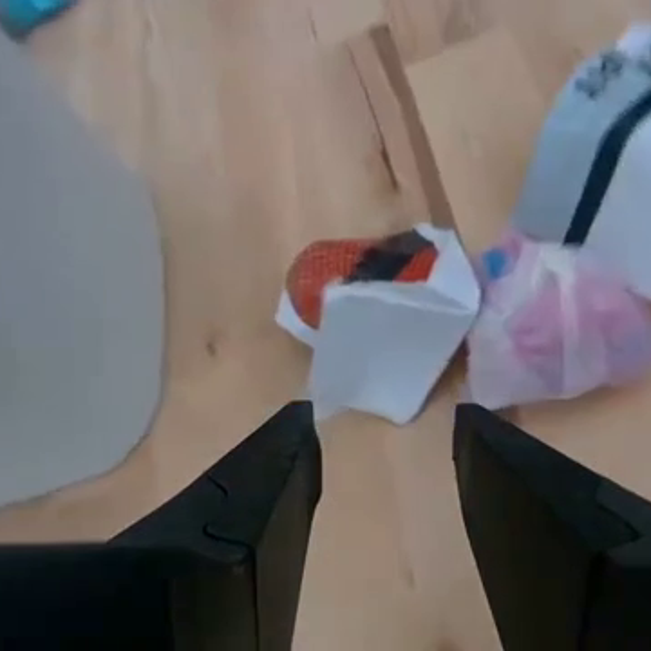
- What three-part shift, in the hand's frame, reaches the pink wad @ (563, 335)?
(A) right 0.05 m; up 0.00 m; forward 0.05 m
(B) left 0.05 m; up 0.00 m; forward 0.05 m
- (A)
- Is the red-and-white wrapper @ (371, 310) less than 0.2 m from where the fingers end?
(A) Yes
(B) No
- (A)
